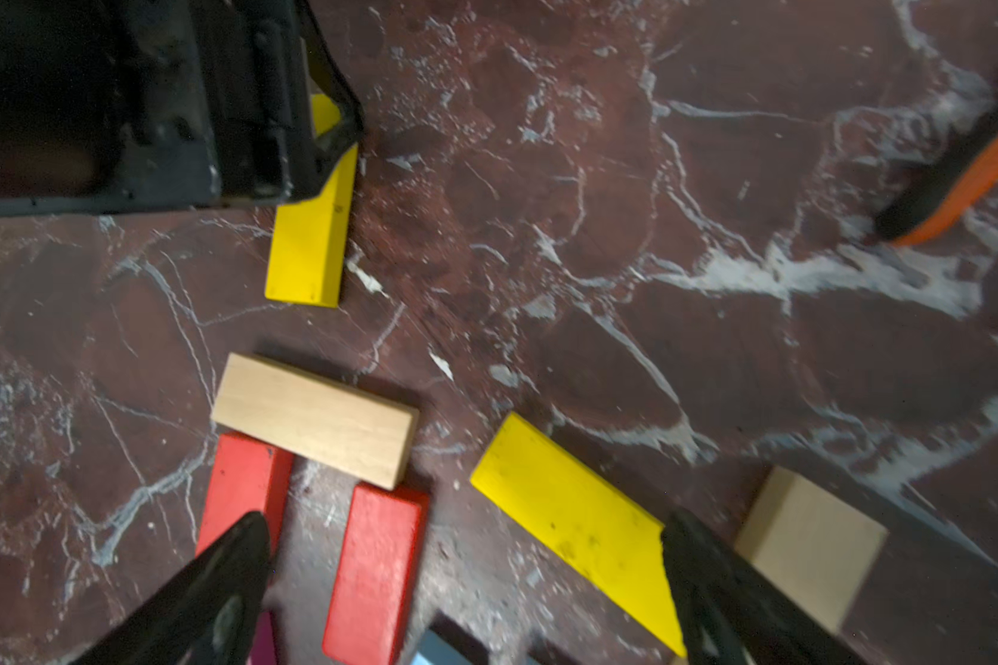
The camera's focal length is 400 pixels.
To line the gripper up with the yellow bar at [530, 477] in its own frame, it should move 2.4 centimetres to the right and 3.7 centimetres down.
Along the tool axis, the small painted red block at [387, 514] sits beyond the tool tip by 4.6 centimetres.
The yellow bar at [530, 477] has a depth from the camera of 15.3 centimetres.
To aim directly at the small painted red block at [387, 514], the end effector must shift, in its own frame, down.
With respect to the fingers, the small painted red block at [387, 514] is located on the left.
